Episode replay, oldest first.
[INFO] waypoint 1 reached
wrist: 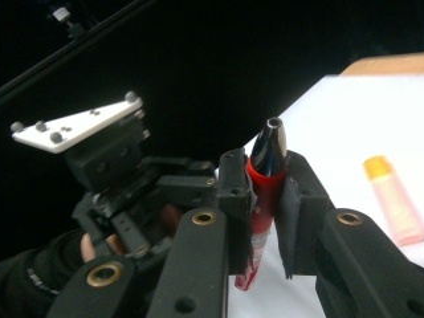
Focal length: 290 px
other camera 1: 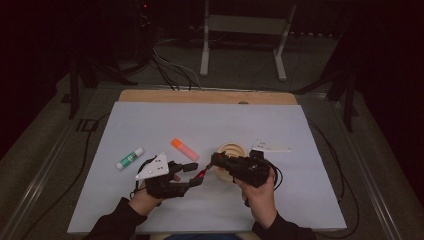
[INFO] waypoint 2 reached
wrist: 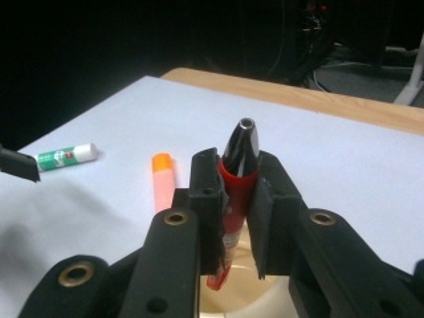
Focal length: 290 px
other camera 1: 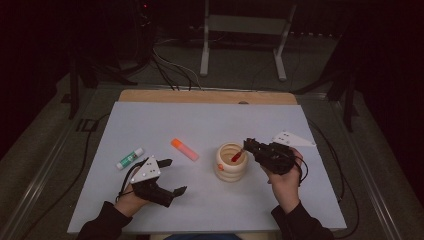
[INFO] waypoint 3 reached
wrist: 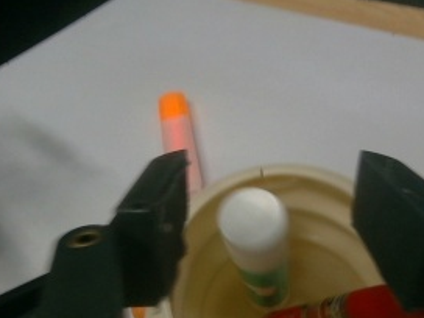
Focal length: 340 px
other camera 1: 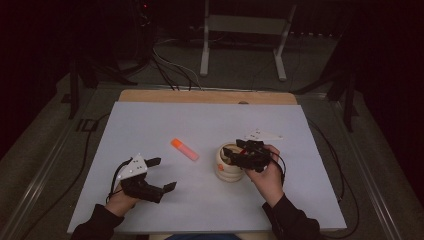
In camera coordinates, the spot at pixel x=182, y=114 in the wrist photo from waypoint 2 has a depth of 49 centimetres.
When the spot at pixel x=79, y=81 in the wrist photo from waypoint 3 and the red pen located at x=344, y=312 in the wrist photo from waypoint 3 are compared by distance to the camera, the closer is the red pen located at x=344, y=312 in the wrist photo from waypoint 3.
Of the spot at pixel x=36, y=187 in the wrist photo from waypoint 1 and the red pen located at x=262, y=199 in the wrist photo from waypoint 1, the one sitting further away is the spot at pixel x=36, y=187 in the wrist photo from waypoint 1.
